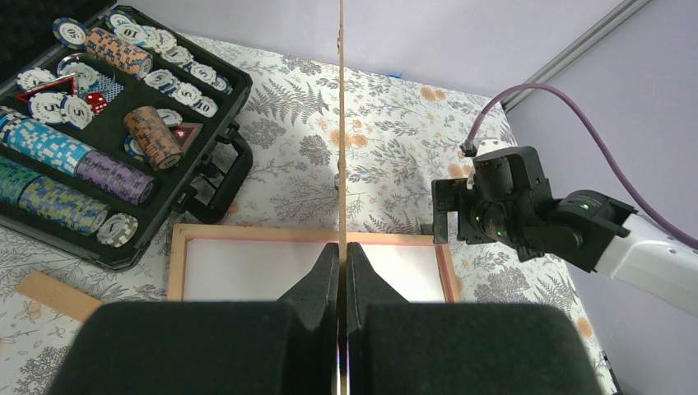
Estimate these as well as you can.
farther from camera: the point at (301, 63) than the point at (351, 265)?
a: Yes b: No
a
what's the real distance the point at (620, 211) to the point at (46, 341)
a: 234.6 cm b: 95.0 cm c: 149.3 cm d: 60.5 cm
d
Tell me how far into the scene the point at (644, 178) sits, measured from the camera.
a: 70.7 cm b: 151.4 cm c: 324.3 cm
a
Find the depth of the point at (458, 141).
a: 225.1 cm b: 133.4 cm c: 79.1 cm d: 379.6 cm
c
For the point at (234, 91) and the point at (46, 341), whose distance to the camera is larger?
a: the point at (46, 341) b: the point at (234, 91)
b
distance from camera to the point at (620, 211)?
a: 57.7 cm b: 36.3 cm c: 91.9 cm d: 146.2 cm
b
